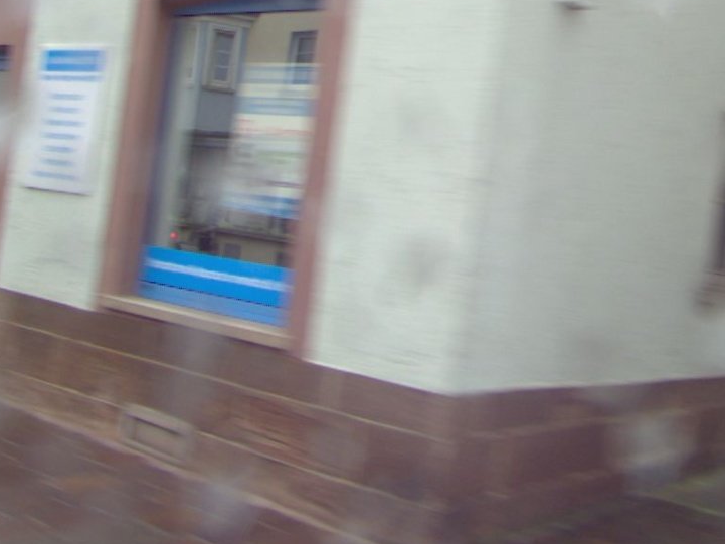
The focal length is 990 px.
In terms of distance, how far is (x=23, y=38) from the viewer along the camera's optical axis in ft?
22.5

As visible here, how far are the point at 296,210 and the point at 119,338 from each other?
128cm

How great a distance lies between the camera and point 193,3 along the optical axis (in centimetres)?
594

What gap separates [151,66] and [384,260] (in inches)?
85.2

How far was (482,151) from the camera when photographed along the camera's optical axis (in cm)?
443

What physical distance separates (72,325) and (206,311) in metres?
1.05

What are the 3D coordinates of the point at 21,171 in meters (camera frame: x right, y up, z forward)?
(-2.22, 0.64, 6.76)

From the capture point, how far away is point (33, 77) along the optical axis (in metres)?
6.76

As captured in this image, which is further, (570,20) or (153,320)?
(153,320)

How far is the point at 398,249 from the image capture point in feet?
15.3

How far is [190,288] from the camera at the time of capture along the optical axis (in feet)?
19.1

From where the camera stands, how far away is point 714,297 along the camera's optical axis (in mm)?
6632

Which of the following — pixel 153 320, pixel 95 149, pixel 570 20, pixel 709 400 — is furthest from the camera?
pixel 709 400

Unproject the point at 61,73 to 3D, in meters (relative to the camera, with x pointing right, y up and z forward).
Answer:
(-1.91, 1.23, 6.55)

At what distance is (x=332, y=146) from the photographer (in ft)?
16.3

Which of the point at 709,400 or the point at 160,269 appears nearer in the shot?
the point at 160,269

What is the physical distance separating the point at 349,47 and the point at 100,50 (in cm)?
210

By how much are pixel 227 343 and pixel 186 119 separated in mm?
1630

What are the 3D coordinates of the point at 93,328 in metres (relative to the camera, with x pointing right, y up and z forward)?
(-1.58, -0.31, 6.14)

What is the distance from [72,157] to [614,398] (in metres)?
3.62

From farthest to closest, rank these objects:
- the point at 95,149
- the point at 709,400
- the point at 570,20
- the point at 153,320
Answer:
the point at 709,400
the point at 95,149
the point at 153,320
the point at 570,20

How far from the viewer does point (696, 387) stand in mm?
6611
